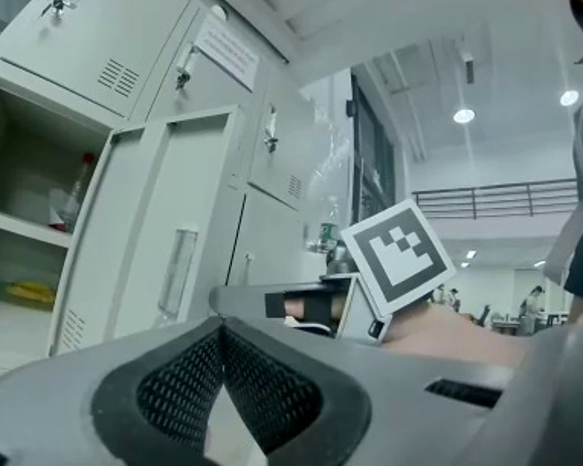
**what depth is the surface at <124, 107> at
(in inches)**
~12.0 in

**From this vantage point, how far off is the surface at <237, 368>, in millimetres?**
~98 mm

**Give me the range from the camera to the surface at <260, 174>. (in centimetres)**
~61.4 cm

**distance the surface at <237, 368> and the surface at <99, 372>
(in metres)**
~0.059 m

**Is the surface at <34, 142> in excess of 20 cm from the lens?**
yes

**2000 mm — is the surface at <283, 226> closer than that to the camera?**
yes

